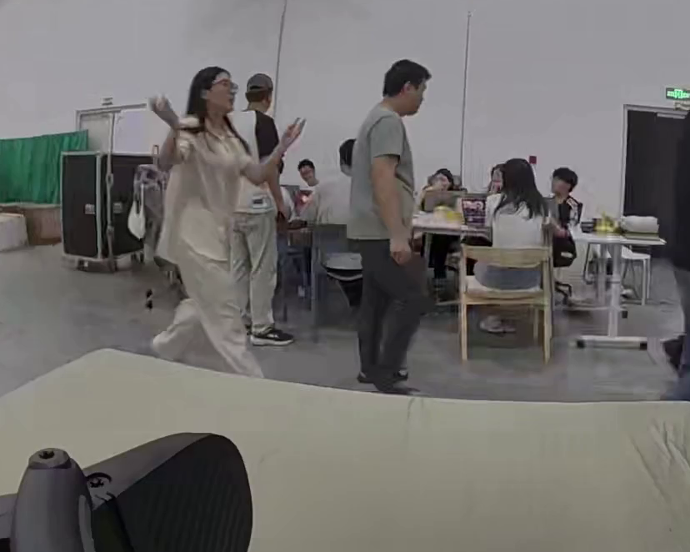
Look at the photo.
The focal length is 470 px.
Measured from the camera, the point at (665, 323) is 323.9 centimeters away.
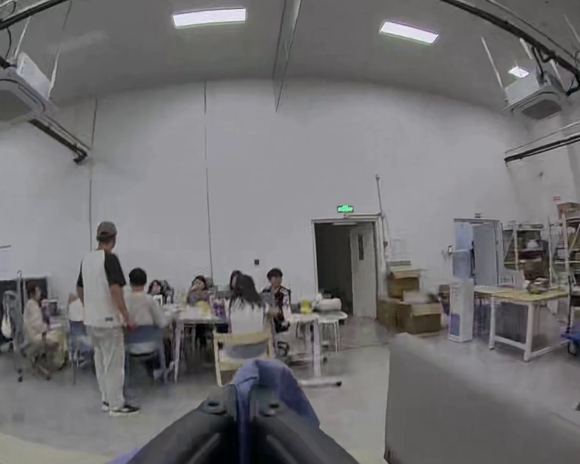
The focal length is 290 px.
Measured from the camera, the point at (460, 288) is 400.2 centimeters away.
